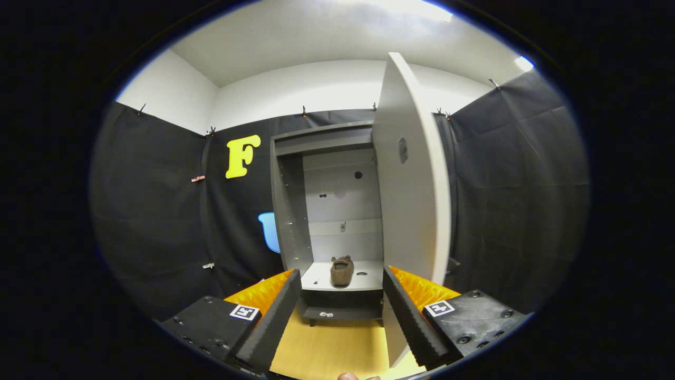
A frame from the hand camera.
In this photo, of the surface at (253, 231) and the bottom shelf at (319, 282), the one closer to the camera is the bottom shelf at (319, 282).
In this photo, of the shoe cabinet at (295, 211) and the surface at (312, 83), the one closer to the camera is the shoe cabinet at (295, 211).
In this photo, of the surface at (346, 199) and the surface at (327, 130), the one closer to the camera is the surface at (327, 130).
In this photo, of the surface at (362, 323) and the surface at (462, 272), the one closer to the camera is the surface at (362, 323).
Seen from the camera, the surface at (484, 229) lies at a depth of 30.3 inches.
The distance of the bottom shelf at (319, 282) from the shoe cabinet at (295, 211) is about 13.1 inches.
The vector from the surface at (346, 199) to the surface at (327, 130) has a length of 15.2 inches.
